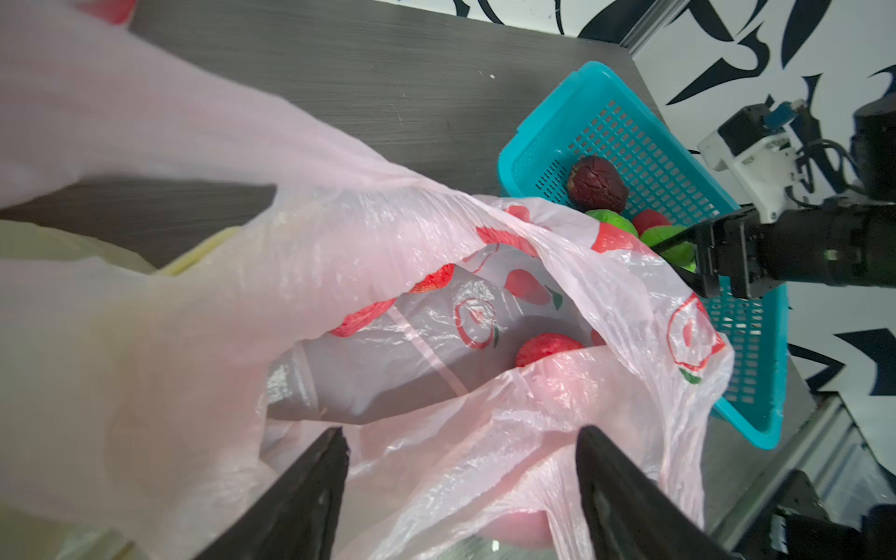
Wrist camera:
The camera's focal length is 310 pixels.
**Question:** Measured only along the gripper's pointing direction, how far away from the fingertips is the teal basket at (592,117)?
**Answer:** 0.383 m

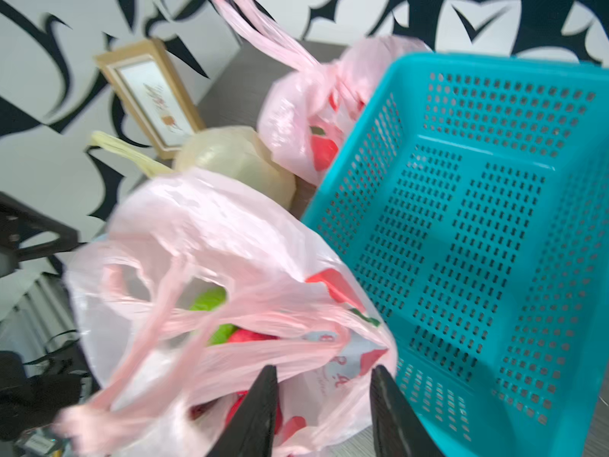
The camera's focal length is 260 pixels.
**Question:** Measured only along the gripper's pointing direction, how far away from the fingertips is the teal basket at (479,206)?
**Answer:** 0.249 m

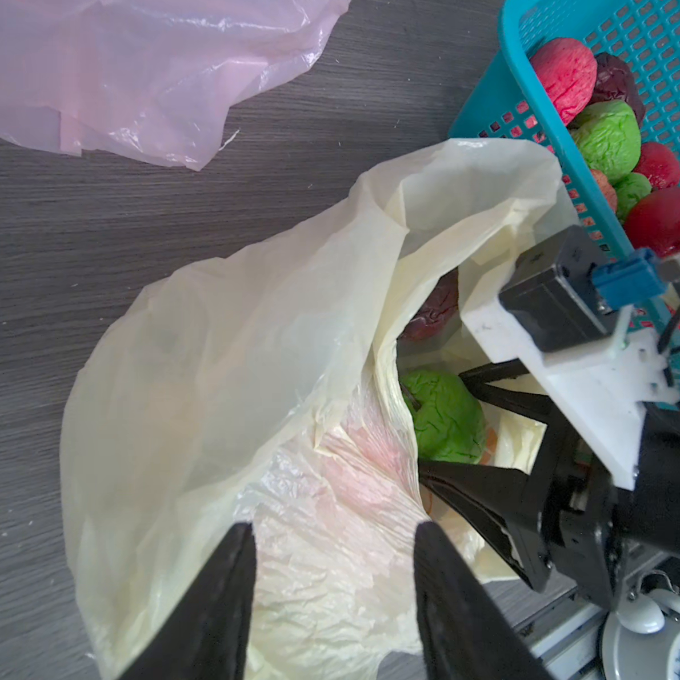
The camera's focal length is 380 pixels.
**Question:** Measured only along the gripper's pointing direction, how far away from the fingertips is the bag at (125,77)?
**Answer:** 0.154 m

